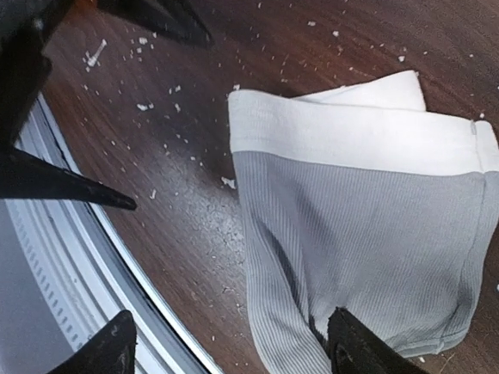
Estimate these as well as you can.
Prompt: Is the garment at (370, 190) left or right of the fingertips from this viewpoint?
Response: right

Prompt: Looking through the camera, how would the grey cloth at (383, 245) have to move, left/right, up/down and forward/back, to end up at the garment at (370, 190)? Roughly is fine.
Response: left 1 cm, up 3 cm, forward 1 cm

